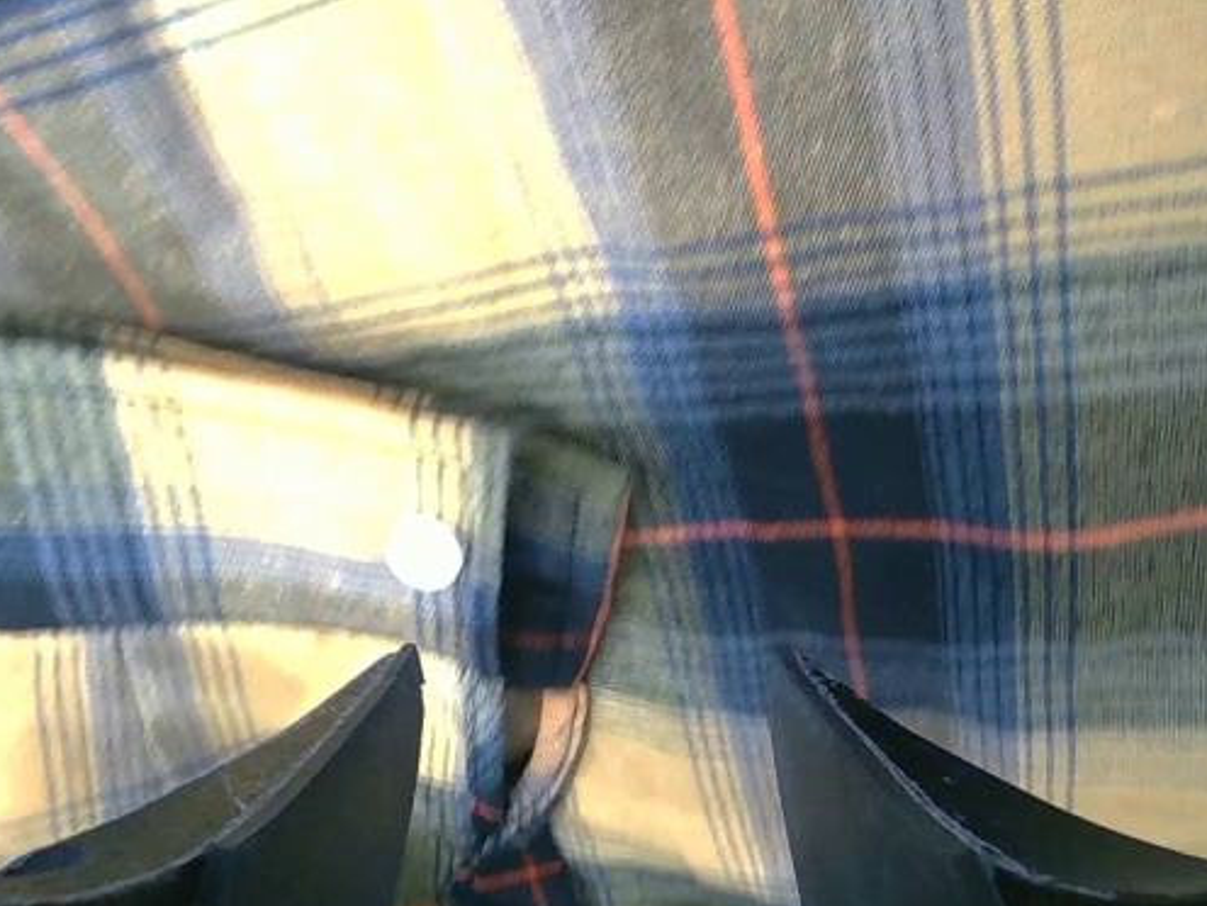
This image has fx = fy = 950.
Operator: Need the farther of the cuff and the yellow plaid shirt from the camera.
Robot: That would be the cuff.
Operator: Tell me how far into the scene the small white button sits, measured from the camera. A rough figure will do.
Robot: 6 inches.
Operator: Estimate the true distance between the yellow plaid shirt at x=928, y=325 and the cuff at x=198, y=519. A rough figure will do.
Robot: Just about 5 inches.
